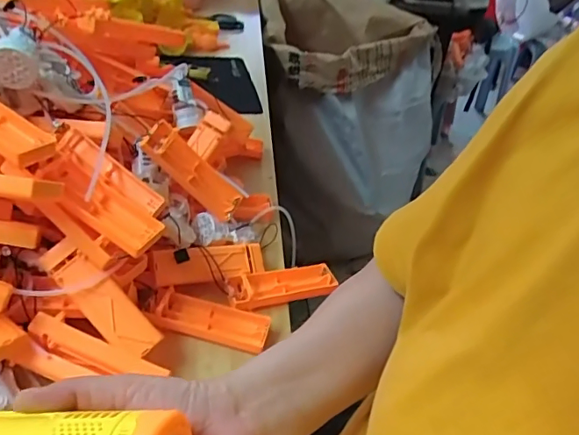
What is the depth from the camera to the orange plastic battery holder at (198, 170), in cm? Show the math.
Edge pixels: (150, 130), (232, 212)
Real size across the line of sight ~ 11.1 cm
Size in pixels = sqrt((232 - 150)**2 + (212 - 130)**2) = 116 px
Focal length ~ 510 px
Distance from the camera = focal length * real size / size in pixels = 510 * 11.1 / 116 = 48.8 cm
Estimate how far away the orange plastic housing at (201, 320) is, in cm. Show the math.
Edge pixels: (148, 302), (266, 338)
Real size across the line of sight ~ 10.8 cm
Size in pixels = sqrt((266 - 148)**2 + (338 - 302)**2) = 123 px
Distance from the camera = focal length * real size / size in pixels = 510 * 10.8 / 123 = 44.8 cm
